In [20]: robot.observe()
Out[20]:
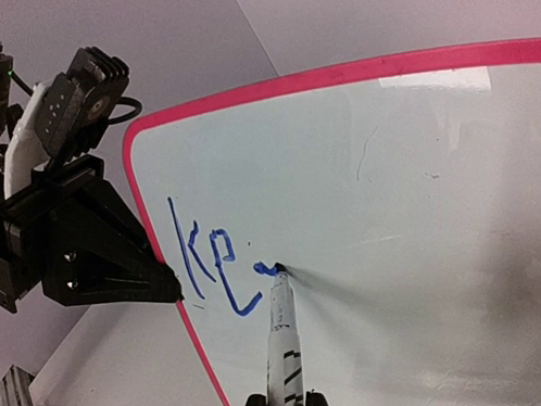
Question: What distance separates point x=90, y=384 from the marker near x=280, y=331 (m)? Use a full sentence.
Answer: Going straight from point x=90, y=384 to the marker near x=280, y=331 covers 0.468 m.

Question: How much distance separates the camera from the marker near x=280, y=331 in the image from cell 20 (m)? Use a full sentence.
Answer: From where the picture was taken, the marker near x=280, y=331 in the image from cell 20 is about 0.114 m away.

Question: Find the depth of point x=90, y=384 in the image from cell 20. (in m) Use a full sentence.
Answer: The distance between the camera and point x=90, y=384 in the image from cell 20 comes out to 0.442 m.

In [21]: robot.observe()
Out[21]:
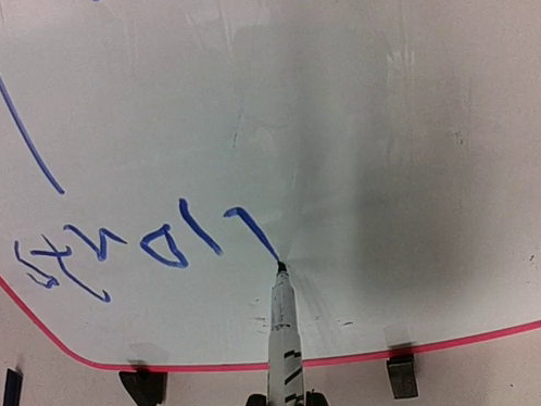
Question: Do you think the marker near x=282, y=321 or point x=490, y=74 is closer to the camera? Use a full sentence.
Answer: In the depth comparison of the marker near x=282, y=321 and point x=490, y=74, the closer one is point x=490, y=74.

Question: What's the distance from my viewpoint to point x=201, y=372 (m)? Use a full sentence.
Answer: The camera sees point x=201, y=372 at a depth of 0.221 m.

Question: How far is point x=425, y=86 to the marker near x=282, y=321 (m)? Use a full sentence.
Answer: Between point x=425, y=86 and the marker near x=282, y=321, the distance is 0.085 m.

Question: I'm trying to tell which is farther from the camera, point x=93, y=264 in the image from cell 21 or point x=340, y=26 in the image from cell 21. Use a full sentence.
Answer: Of point x=93, y=264 in the image from cell 21 and point x=340, y=26 in the image from cell 21, the one farther from the camera is point x=93, y=264 in the image from cell 21.

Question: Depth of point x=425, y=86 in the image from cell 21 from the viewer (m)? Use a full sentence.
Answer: The z-distance from the camera to point x=425, y=86 in the image from cell 21 is 0.101 m.

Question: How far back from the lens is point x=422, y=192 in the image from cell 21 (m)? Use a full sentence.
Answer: The camera is separated from point x=422, y=192 in the image from cell 21 by 0.123 m.

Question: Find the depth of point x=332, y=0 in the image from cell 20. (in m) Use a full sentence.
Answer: Point x=332, y=0 in the image from cell 20 is at a depth of 0.513 m.

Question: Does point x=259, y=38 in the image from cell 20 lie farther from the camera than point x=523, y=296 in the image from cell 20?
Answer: yes

